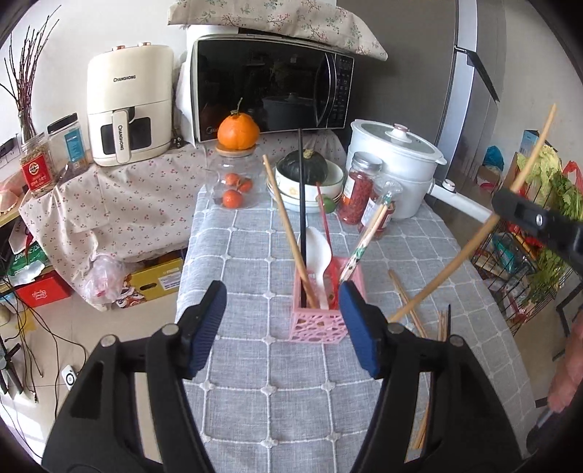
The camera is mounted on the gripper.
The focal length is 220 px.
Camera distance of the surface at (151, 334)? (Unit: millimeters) 517 millimetres.
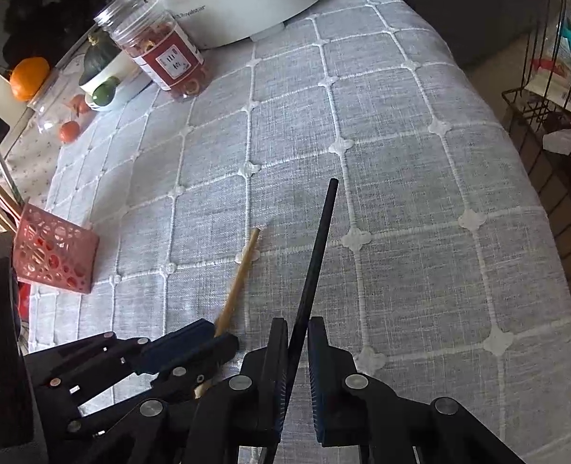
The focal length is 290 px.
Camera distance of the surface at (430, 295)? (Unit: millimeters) 138 millimetres.
